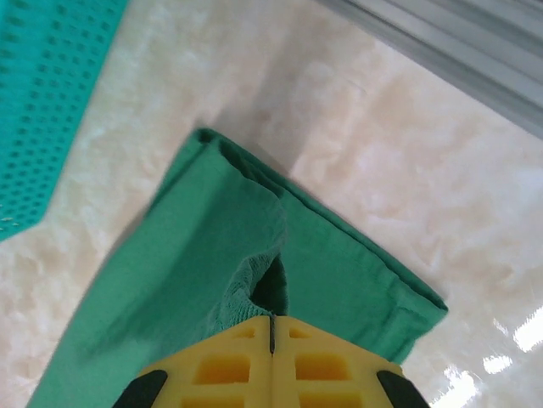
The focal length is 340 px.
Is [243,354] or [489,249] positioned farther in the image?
[489,249]

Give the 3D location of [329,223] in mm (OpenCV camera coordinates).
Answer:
(39, 10, 226)

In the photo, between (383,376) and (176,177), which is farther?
(176,177)

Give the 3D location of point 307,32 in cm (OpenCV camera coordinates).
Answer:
(2.4, -11.5, 21.8)

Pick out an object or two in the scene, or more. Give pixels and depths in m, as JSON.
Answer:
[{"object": "pants", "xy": [196, 256], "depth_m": 0.269}]

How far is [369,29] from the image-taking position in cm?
20.6

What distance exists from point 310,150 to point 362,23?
8.4 cm

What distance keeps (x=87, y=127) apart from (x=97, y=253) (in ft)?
0.397

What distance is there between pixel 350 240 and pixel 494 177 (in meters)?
0.090

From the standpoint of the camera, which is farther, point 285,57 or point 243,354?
point 285,57

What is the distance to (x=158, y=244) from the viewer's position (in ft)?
0.919

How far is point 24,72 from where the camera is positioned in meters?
0.223

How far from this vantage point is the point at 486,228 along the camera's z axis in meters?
0.192

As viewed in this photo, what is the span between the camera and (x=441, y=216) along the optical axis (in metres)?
0.200

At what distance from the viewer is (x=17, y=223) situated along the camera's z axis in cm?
31.7

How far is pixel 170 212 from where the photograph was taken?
0.887 ft

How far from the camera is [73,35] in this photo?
24.0 cm

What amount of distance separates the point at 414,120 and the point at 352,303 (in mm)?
124
